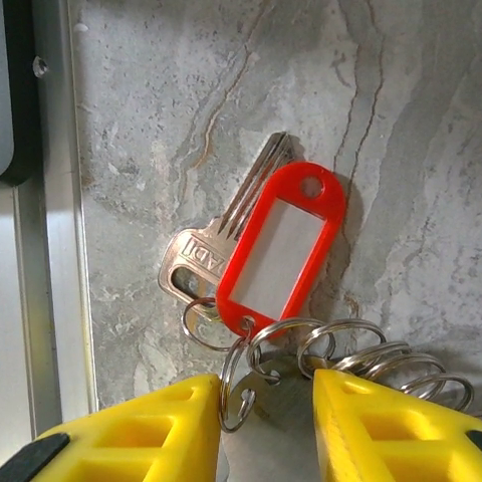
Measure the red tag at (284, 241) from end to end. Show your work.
Real size ≈ 4.9 cm
Opposite edges: (241, 334), (321, 166)
Size in the image = √((321 − 241)² + (334 − 166)²) = 186 px
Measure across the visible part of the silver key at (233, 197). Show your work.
Real size ≈ 5.1 cm
Opposite edges: (174, 295), (273, 133)
Size in the image = √((273 − 174)² + (295 − 133)²) = 190 px
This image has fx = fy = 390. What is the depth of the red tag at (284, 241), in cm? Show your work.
Distance from the camera = focal length × real size / size in the image = 390 × 4.9 / 186 = 10.3 cm
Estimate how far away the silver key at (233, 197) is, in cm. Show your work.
Distance from the camera = focal length × real size / size in the image = 390 × 5.1 / 190 = 10.5 cm
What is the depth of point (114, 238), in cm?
10.9
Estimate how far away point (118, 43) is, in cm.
10.6
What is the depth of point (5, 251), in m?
0.11
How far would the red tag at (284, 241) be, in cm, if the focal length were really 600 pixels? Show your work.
Distance from the camera = focal length × real size / size in the image = 600 × 4.9 / 186 = 15.8 cm
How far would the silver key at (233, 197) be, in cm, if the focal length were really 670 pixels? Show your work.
Distance from the camera = focal length × real size / size in the image = 670 × 5.1 / 190 = 18.0 cm
